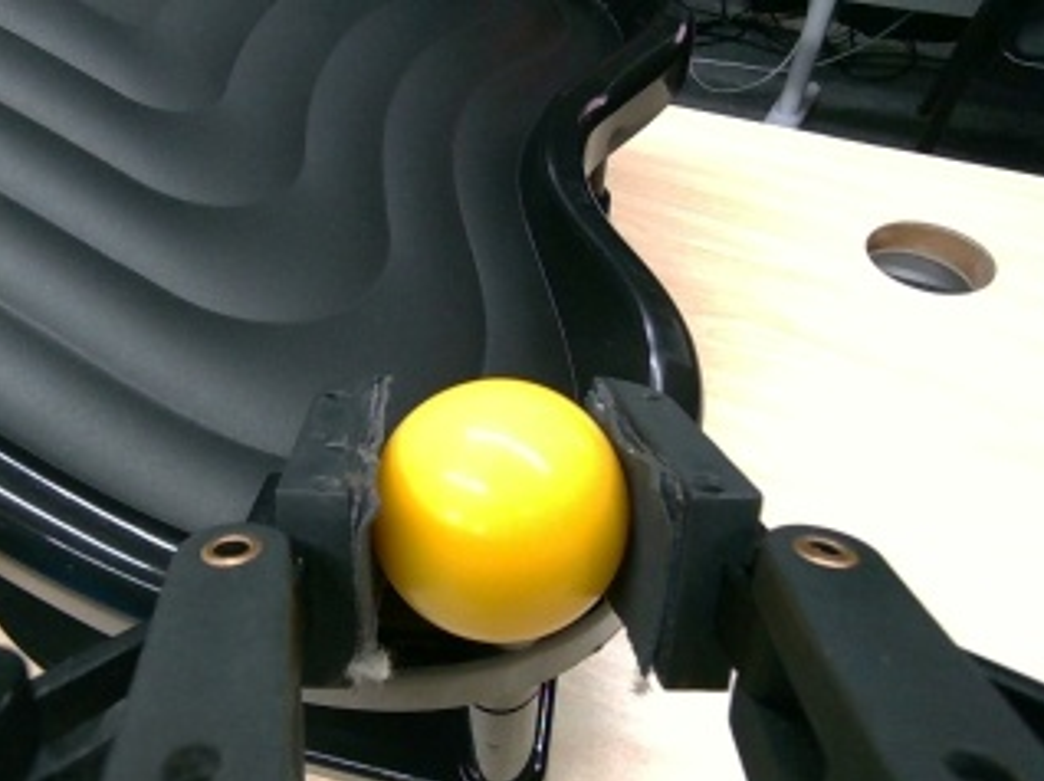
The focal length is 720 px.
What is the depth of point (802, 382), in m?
0.269
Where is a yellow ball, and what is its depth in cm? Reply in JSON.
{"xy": [500, 526], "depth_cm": 7.8}
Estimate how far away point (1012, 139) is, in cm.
141.1
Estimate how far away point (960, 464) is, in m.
0.241
